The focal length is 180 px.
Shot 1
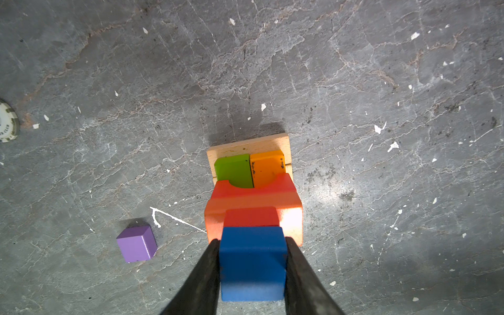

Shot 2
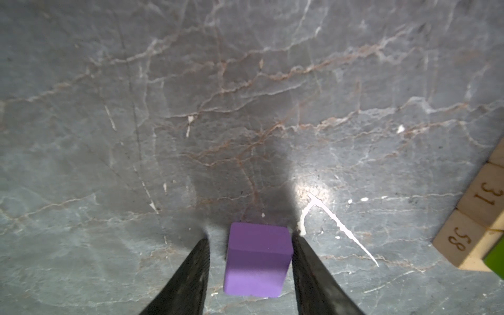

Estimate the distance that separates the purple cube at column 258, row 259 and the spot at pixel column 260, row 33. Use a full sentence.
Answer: In the real scene, the purple cube at column 258, row 259 and the spot at pixel column 260, row 33 are separated by 8.6 centimeters, point to point.
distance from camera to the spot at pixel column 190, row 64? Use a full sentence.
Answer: In this image, the depth of the spot at pixel column 190, row 64 is roughly 6.3 centimeters.
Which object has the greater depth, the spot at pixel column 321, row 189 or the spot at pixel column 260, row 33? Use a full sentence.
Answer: Between the spot at pixel column 321, row 189 and the spot at pixel column 260, row 33, the object deeper in the scene is the spot at pixel column 321, row 189.
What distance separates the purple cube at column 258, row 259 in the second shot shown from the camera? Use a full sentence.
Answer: The depth of the purple cube at column 258, row 259 in the second shot shown is 8.0 centimeters.
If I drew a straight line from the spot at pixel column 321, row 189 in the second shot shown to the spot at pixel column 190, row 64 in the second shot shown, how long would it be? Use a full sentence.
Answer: Measured point to point, the spot at pixel column 321, row 189 in the second shot shown and the spot at pixel column 190, row 64 in the second shot shown are 7.5 centimeters apart.
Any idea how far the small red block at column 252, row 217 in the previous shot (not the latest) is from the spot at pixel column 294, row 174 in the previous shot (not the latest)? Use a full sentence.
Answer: Between the small red block at column 252, row 217 in the previous shot (not the latest) and the spot at pixel column 294, row 174 in the previous shot (not the latest), the distance is 9.4 centimeters.
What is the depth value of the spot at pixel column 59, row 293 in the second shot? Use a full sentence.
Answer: The spot at pixel column 59, row 293 in the second shot is at a depth of 10.6 centimeters.
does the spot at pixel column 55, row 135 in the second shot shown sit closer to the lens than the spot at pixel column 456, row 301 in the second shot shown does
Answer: yes
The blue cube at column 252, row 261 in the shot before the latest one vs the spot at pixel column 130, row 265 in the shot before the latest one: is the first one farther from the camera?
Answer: no
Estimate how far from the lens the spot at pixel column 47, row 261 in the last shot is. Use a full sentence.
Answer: The distance from the camera to the spot at pixel column 47, row 261 in the last shot comes out to 9.6 centimeters.
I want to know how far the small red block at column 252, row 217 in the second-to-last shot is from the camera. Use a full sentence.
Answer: The camera is separated from the small red block at column 252, row 217 in the second-to-last shot by 9.8 centimeters.
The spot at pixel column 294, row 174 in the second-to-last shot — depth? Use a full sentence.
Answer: The spot at pixel column 294, row 174 in the second-to-last shot has a depth from the camera of 18.0 centimeters.
